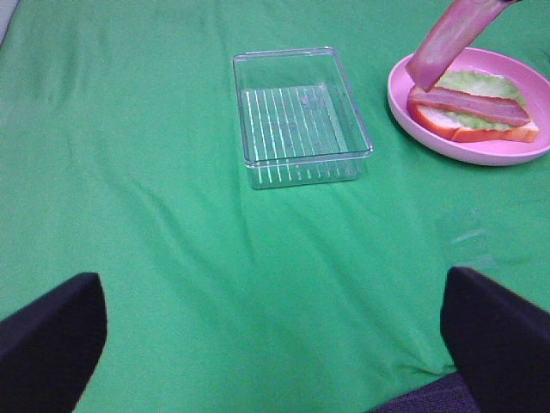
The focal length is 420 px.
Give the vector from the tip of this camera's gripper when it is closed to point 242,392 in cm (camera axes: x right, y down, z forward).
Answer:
(-2.4, 12.8, 21.2)

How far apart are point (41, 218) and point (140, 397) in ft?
0.700

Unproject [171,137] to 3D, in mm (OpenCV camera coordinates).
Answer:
(-123, -61, 513)

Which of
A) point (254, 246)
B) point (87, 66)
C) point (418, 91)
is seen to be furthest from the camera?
point (87, 66)

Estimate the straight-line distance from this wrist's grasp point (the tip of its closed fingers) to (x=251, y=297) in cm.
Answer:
27.1

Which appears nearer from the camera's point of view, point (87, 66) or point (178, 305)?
point (178, 305)

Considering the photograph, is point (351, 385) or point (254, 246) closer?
point (351, 385)

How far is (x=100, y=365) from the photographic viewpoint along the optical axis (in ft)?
1.133

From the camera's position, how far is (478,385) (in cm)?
10.4

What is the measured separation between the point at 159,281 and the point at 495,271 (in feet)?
1.029

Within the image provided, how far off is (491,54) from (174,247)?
485 millimetres

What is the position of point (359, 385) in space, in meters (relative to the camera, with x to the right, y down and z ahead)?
(0.068, 0.156, 0.336)

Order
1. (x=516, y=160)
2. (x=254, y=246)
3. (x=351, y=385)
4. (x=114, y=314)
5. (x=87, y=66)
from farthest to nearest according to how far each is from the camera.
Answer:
1. (x=87, y=66)
2. (x=516, y=160)
3. (x=254, y=246)
4. (x=114, y=314)
5. (x=351, y=385)

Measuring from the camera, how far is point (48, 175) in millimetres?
471

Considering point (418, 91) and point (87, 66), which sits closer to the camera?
point (418, 91)

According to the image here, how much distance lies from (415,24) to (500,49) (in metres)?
0.131

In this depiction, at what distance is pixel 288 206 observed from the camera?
1.469 feet

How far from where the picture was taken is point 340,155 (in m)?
0.432

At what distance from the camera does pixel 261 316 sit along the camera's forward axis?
1.218 ft

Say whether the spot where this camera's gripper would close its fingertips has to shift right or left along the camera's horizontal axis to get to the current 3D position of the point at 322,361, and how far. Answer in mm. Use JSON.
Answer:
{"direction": "right", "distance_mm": 40}

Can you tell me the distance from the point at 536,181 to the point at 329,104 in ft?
0.830

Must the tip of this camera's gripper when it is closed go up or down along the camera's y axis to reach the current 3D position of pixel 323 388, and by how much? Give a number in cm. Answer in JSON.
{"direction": "down", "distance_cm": 12.6}

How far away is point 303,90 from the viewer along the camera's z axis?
57.2 cm

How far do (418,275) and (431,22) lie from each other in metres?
0.462

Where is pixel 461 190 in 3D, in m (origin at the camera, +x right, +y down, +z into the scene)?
(0.204, 0.003, 0.465)

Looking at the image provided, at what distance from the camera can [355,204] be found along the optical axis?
450 millimetres

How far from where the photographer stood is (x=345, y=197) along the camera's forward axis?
45.6 centimetres
